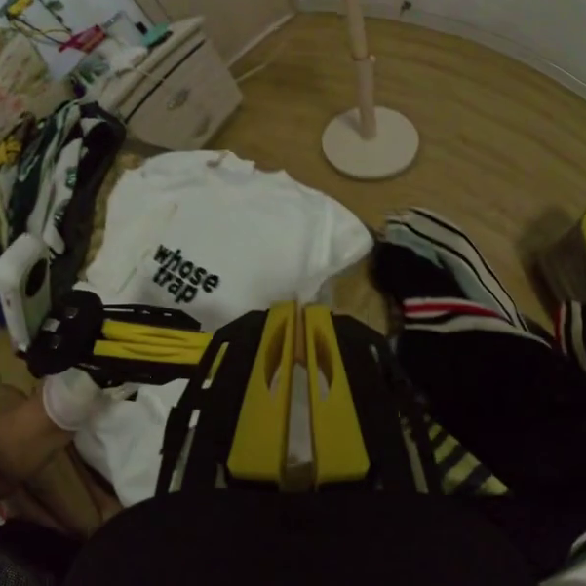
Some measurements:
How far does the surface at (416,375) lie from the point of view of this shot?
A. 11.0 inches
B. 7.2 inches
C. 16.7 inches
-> A
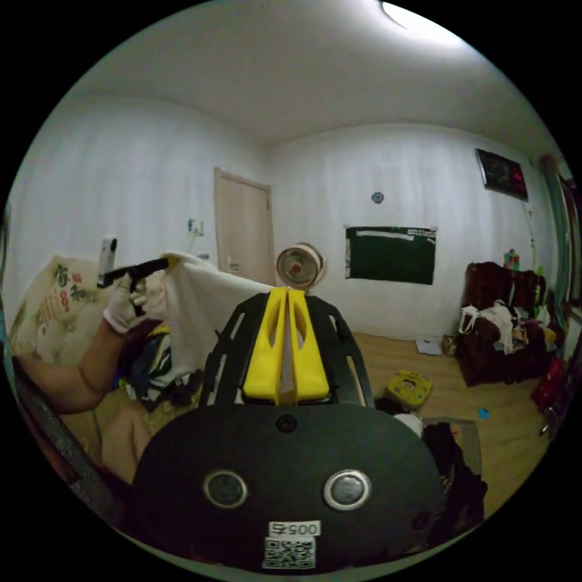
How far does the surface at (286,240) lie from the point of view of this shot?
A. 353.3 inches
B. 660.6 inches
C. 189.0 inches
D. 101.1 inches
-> D
